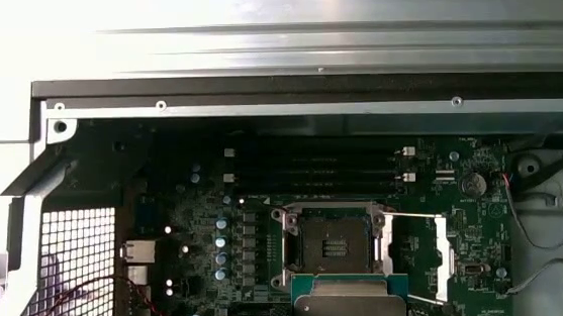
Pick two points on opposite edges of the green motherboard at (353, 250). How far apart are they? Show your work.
True size ≈ 28.3 cm
Endpoints: (157, 250), (509, 250)
Size in pixels = 509 − 157 = 352 px
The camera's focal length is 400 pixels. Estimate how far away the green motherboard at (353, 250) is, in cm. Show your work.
Depth = focal length × true size / size in pixels = 400 × 28.3 / 352 = 32.2 cm
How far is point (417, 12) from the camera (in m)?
0.353
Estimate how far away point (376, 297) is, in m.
0.149
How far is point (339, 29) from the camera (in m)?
0.354
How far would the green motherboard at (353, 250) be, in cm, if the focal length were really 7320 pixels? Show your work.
Depth = focal length × true size / size in pixels = 7320 × 28.3 / 352 = 588.5 cm
